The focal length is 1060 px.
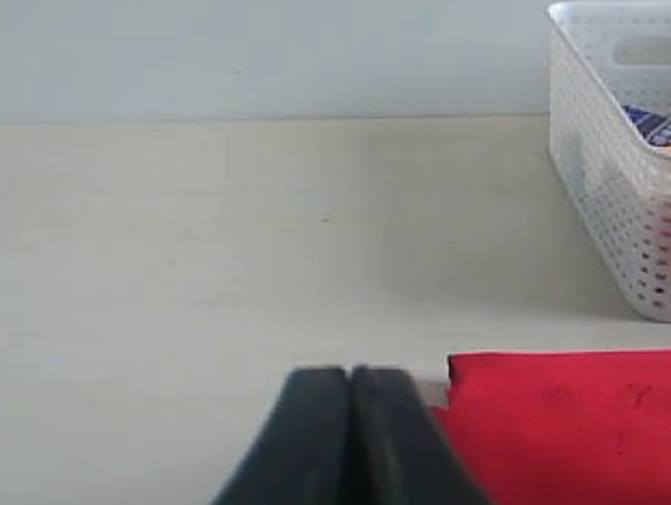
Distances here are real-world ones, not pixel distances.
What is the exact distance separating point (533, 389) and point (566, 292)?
0.086 metres

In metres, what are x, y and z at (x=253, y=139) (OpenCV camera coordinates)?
(-0.053, -0.073, 0.676)

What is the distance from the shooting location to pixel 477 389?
0.452 m

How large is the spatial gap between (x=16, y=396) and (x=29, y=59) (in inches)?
11.35

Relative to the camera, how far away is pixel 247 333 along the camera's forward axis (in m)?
0.494

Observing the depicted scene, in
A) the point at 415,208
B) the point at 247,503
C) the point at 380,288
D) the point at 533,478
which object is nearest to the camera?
the point at 247,503

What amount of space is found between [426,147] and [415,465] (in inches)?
22.88

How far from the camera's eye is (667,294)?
1.633ft

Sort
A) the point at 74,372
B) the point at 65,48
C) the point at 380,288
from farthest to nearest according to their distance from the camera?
the point at 65,48 > the point at 380,288 > the point at 74,372

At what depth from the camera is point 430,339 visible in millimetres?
489

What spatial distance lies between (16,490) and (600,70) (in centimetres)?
43.3

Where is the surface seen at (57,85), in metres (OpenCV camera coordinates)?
(-0.179, -0.108, 0.681)

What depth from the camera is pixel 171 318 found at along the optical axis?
1.658ft

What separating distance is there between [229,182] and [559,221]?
0.192 metres

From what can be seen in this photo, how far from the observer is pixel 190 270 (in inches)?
21.32

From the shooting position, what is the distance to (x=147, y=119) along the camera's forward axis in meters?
0.696

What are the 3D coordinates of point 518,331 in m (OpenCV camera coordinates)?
(0.085, 0.036, 0.494)

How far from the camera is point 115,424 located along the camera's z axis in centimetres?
44.2

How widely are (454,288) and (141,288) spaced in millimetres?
154

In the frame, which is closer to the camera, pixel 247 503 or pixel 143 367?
pixel 247 503

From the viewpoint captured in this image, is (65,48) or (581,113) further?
(65,48)

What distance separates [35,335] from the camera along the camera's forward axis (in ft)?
1.620

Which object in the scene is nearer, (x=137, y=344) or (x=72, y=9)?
(x=137, y=344)
